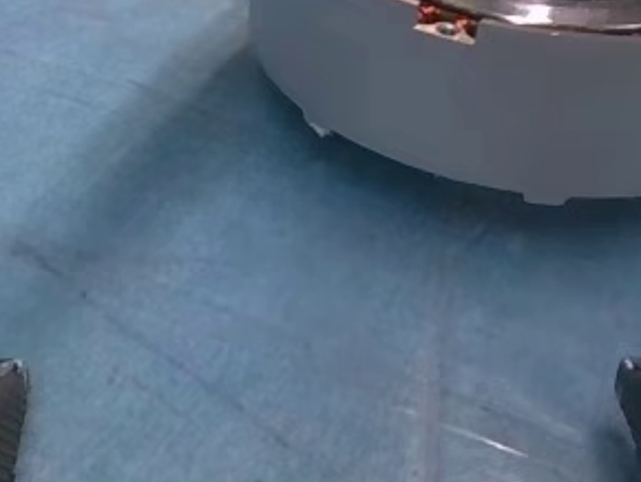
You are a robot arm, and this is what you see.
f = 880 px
> What's the z-distance of the surface at [162, 51] from the camera? A rough figure will do. Don't use digits.
Seventeen centimetres
> Check if the surface at [308, 284] is closer to camera than the surface at [182, 443].
No
> what depth is the surface at [266, 365] at
A rough figure will do. Don't use digits.
Eleven centimetres
> From where this photo was taken, how far away is the surface at [368, 372]? A rough figure will do. Don't use digits.
Eleven centimetres
> The surface at [544, 281] is less than 20 centimetres from camera, true?
Yes
> What's the distance from my viewpoint to the surface at [91, 76]? A rough figure will do. Don't use digits.
Sixteen centimetres
> Not the pixel distance, the real one: how far is the surface at [91, 76] from the surface at [266, 365]? A rough figure will do. Don't use digits.
Seven centimetres
> I'd like to know the distance between the surface at [368, 372] and the surface at [182, 443]. A rough figure will do. Don't use digits.
Three centimetres
